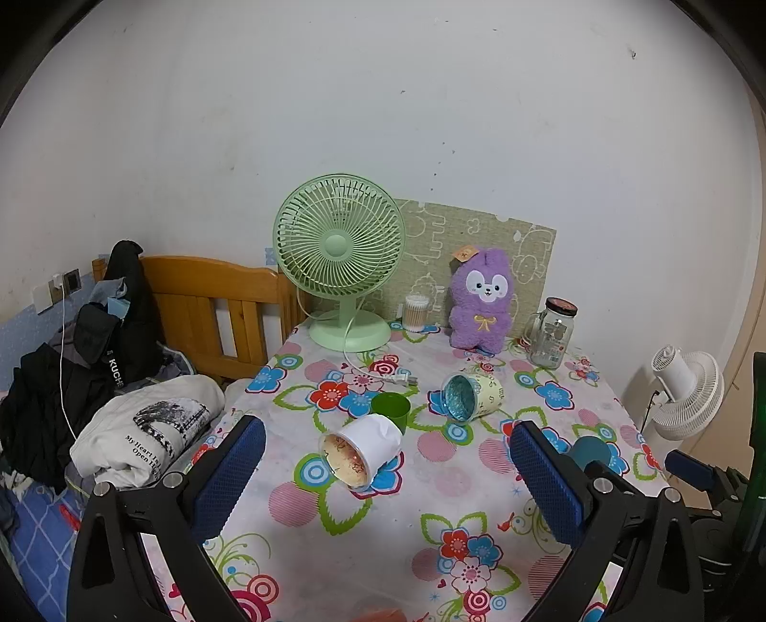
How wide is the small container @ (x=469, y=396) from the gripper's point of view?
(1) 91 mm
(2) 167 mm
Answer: 1
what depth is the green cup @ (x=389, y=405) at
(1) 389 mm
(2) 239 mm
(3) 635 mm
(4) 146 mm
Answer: 1
